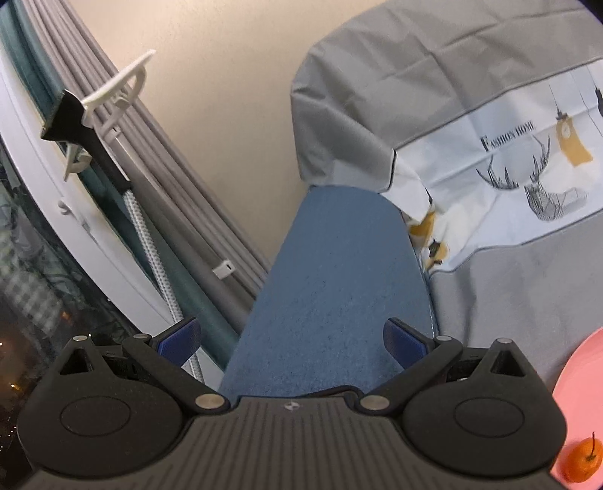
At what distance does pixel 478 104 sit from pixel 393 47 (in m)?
0.187

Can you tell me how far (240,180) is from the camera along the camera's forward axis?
81.4 cm

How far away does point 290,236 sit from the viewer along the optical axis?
0.412 meters

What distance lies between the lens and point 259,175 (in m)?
0.789

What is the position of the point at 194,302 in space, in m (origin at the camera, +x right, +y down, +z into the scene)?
(-0.239, 0.121, 0.637)

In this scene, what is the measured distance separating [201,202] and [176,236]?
211 mm

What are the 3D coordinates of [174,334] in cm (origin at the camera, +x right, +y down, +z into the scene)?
(-5.2, 3.5, 10.9)

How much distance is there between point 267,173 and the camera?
779 mm

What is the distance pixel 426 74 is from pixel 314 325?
0.467 meters

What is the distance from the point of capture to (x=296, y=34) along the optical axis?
53.4cm

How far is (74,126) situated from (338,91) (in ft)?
1.718

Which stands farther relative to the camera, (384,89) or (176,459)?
(384,89)

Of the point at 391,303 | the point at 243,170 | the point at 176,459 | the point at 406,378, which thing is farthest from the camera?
the point at 243,170

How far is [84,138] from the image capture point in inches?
16.30

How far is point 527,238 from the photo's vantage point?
12.29 inches

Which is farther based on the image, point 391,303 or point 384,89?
point 384,89

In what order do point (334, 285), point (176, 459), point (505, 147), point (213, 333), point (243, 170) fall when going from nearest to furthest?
point (176, 459) < point (334, 285) < point (505, 147) < point (213, 333) < point (243, 170)

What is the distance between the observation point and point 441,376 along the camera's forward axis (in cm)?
7.2

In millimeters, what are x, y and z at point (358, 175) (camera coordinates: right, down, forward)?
(113, -135, 471)

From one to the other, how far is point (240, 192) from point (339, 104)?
46.0cm

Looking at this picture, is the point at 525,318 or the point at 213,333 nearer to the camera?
the point at 525,318

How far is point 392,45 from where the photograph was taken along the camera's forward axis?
38.7 centimetres

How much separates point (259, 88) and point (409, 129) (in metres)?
0.418
